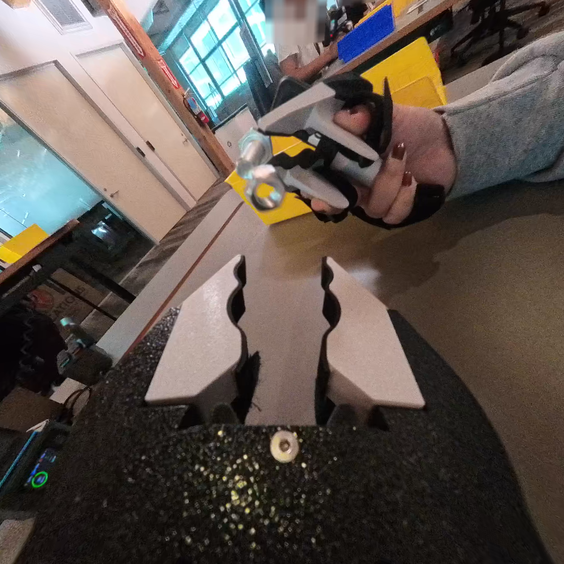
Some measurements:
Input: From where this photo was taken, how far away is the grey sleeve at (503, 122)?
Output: Depth: 17 cm.
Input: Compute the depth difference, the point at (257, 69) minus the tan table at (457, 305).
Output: 137 cm farther.
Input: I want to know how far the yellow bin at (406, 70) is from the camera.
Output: It's 35 cm away.
